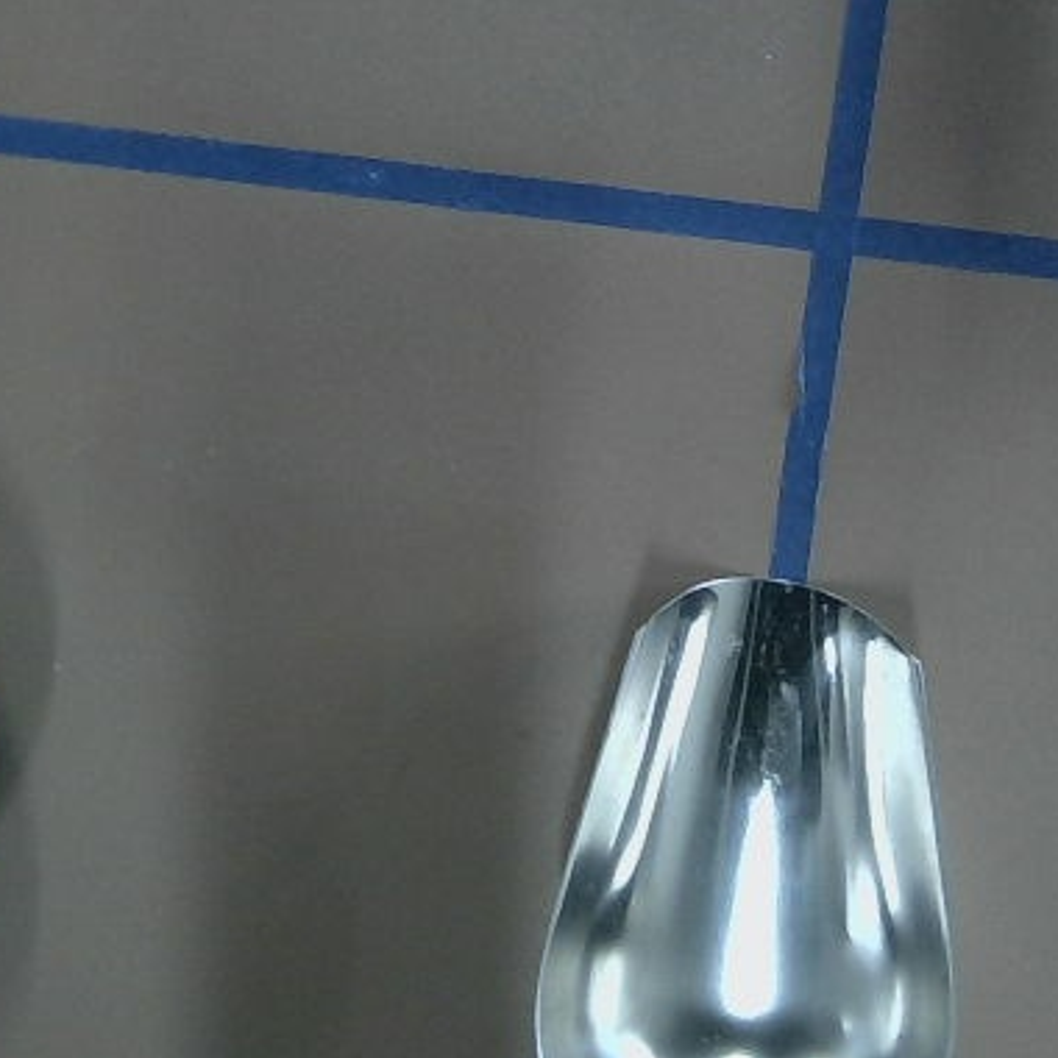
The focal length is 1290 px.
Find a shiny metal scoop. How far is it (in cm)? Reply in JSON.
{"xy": [744, 992], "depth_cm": 30.7}
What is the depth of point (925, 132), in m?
0.323
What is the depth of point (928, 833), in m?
0.315
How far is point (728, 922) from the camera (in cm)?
30.9
